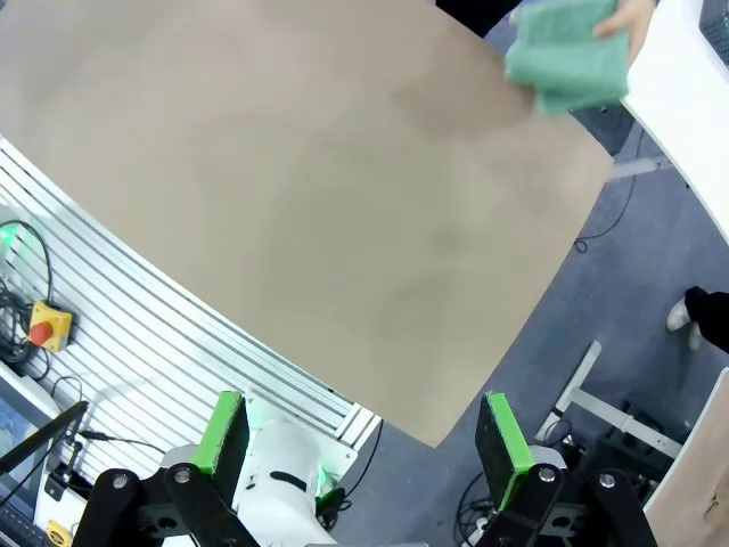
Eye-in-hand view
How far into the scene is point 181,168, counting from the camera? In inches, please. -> It's about 21.2 inches away.
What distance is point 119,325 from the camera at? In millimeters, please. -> The depth is 670 millimeters.
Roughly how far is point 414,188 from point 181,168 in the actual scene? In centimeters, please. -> Straight line: 34.1 centimeters.
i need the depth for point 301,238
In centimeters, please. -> It's 57.1 centimeters away.
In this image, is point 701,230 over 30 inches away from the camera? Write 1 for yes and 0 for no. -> 1
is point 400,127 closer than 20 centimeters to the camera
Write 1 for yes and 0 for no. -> 0
